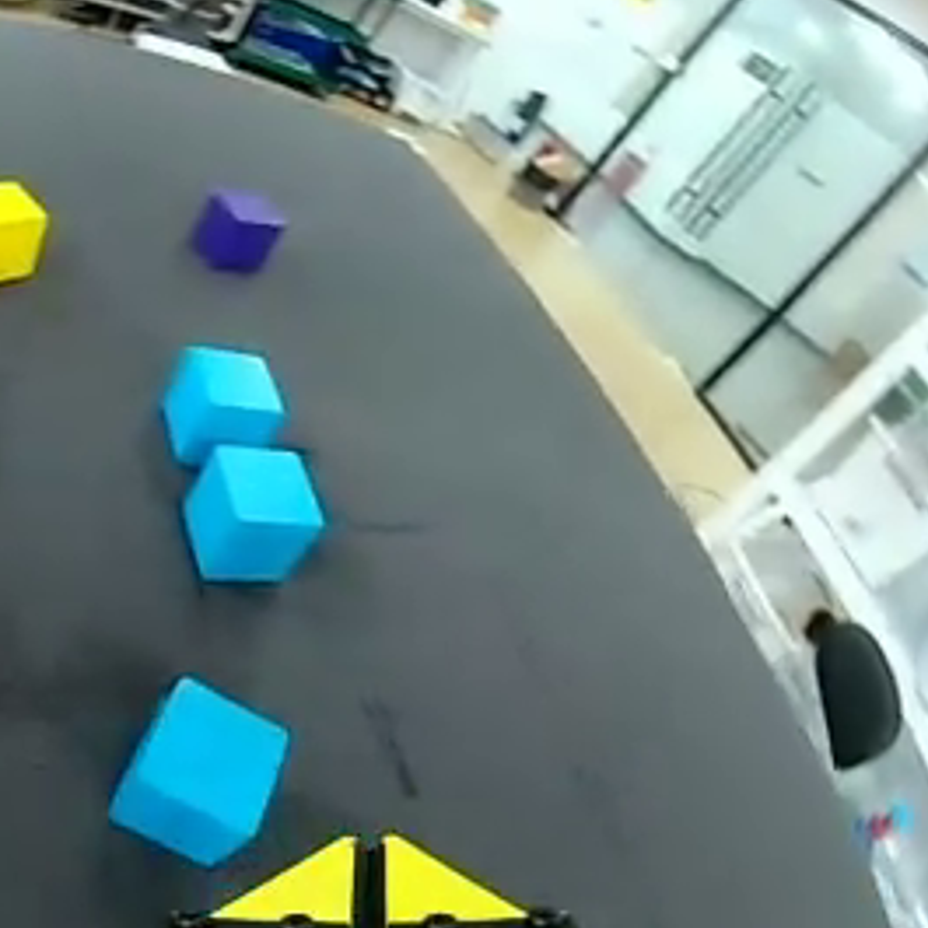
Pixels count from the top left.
(1) Moving the light-blue cube at 201,779 the least distance sideways to touch a side border, which border, left or right, would it touch?
Solution: Left
(2) Which way should the gripper drift, left or right, to steer clear of the light-blue cube at 201,779?
Solution: Right
